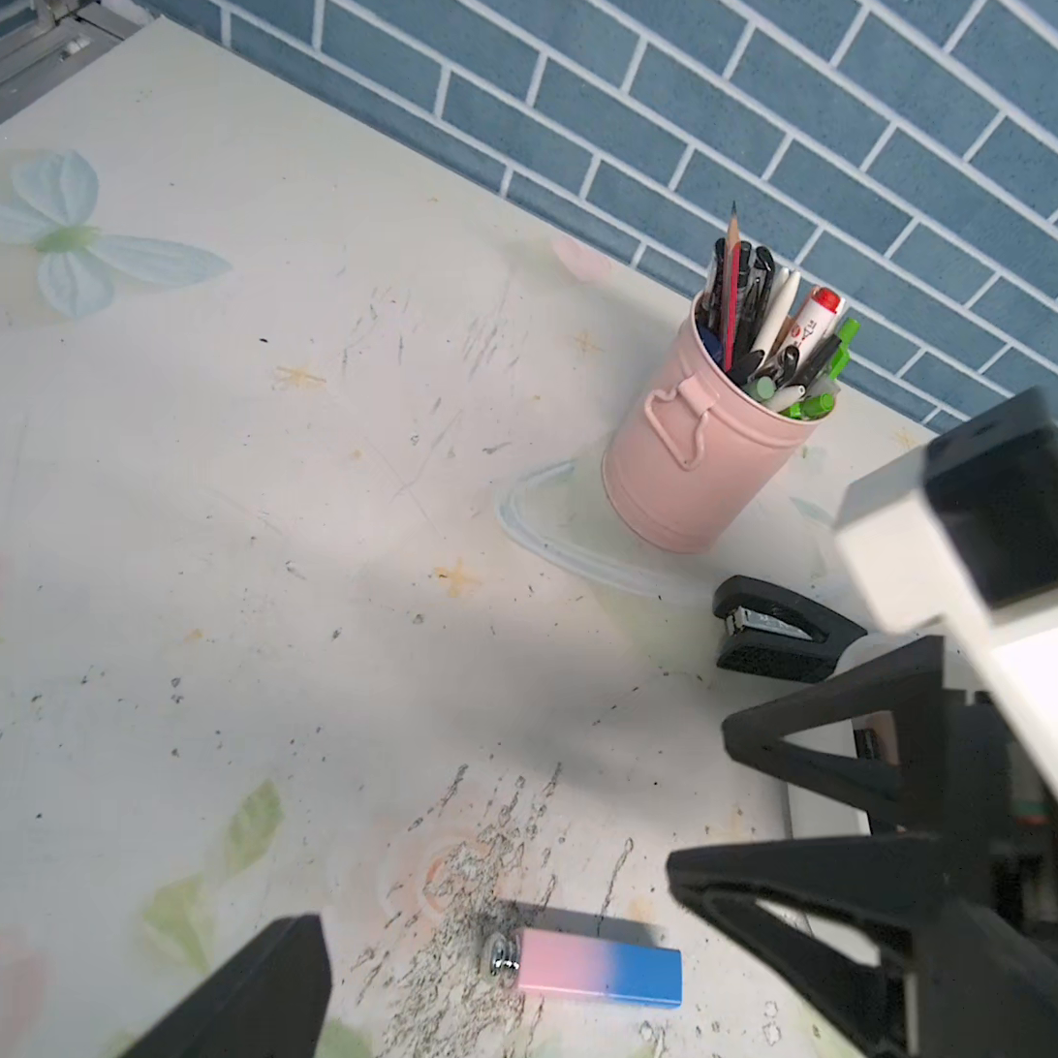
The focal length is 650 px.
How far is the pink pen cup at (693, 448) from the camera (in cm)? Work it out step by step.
True span: about 8.4 cm
Opposite edges: (639, 400), (752, 499)
Span in the image = sqrt((752 - 639)^2 + (499 - 400)^2) = 150 px
Distance = focal length * true span / span in the image = 650 * 8.4 / 150 = 36.4 cm
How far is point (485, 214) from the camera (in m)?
0.496
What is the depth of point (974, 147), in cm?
49.0
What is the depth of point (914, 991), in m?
0.136
